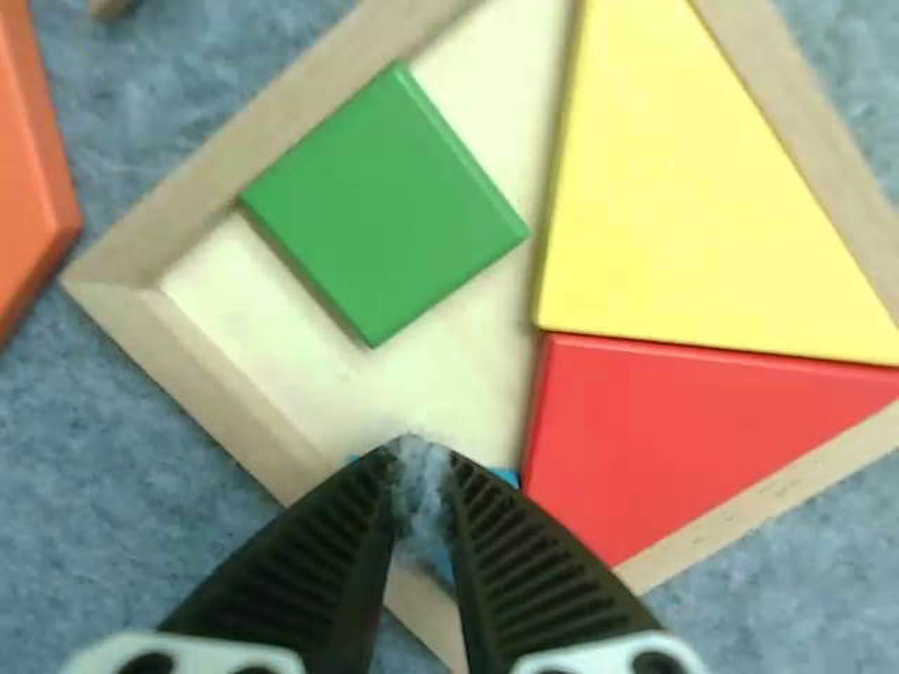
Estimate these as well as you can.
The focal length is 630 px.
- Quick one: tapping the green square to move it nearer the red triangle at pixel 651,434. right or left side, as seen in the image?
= left
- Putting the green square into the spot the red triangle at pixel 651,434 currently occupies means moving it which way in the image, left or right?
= right
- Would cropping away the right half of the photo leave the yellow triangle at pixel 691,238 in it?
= no
